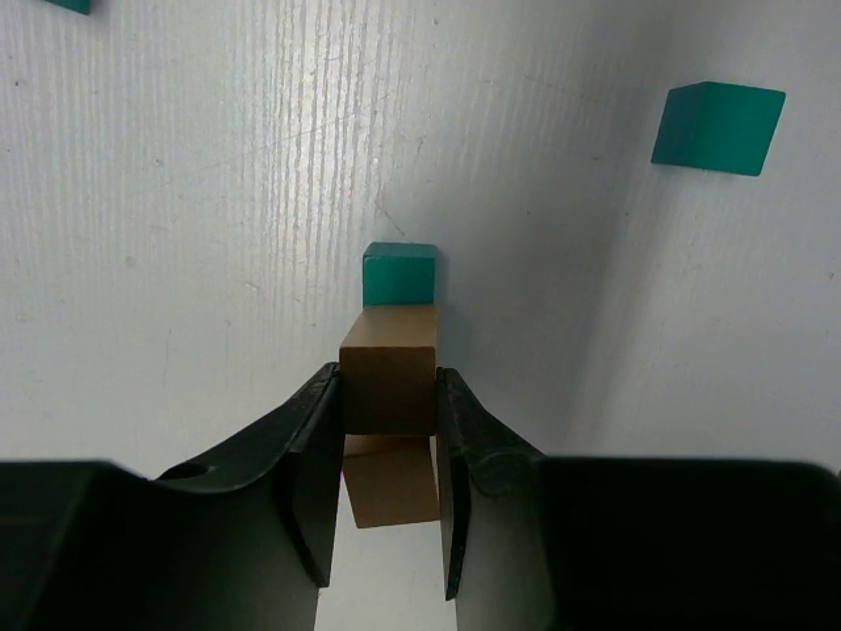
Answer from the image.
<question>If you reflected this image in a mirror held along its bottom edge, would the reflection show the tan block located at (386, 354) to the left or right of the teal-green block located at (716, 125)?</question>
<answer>left</answer>
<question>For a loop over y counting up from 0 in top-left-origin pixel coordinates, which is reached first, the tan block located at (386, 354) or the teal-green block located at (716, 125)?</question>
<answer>the teal-green block</answer>
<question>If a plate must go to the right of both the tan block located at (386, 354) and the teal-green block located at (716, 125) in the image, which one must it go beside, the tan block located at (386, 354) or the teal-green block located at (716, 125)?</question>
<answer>the teal-green block</answer>
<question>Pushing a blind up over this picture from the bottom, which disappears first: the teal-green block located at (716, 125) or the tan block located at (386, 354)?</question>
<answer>the tan block</answer>
